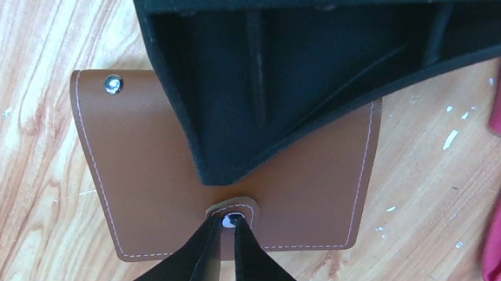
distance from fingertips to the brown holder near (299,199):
3.1cm
